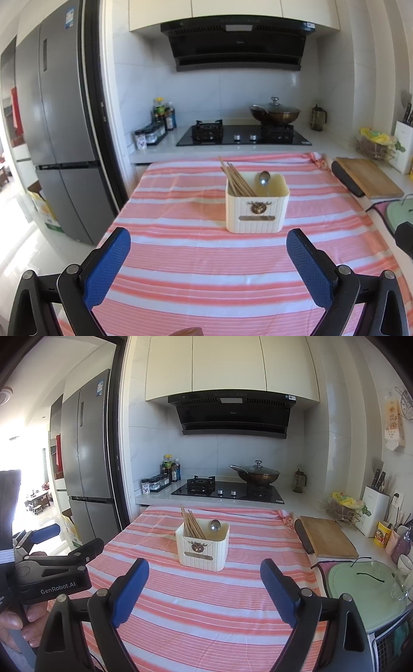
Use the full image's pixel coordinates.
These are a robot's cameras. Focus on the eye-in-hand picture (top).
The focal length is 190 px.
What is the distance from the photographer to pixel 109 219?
1089 mm

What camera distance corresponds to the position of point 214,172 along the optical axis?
0.799 metres

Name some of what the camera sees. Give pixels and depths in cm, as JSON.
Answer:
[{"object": "metal spoon", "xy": [264, 177], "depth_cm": 51.9}, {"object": "pink-and-white striped tablecloth", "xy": [209, 278], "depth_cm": 35.7}, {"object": "cream ribbed plastic utensil holder", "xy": [257, 208], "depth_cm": 42.8}]

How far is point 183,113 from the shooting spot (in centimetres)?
137.8

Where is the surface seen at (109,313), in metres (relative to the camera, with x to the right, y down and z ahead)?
(-0.206, 0.302, 0.263)

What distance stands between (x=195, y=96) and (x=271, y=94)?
559 millimetres

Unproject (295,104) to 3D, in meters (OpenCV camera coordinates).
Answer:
(0.665, -0.483, 1.244)

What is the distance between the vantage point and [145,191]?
2.316 ft

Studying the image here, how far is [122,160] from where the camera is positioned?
890 millimetres

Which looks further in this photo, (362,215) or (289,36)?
(289,36)

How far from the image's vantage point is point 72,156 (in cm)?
92.3

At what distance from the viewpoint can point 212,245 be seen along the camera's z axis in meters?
0.446

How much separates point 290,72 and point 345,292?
1.448 meters

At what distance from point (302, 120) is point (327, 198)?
931 millimetres

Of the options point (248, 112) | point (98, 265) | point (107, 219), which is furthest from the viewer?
point (248, 112)

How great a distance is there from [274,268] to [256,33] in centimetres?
119.4

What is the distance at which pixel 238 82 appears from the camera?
4.076ft

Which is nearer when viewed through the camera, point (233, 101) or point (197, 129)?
point (197, 129)
